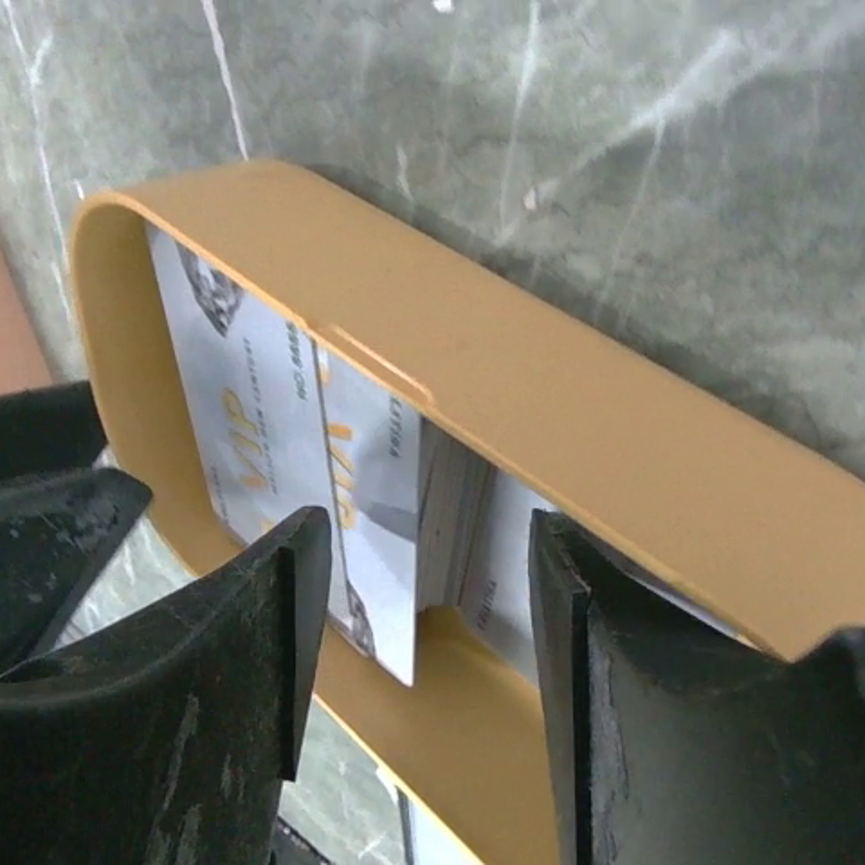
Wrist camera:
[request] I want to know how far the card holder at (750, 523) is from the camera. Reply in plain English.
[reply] The image puts the card holder at a depth of 9.9 cm.
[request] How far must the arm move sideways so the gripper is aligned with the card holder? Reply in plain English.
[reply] The arm's lateral step to align the jaws with the card holder is 4.3 cm right.
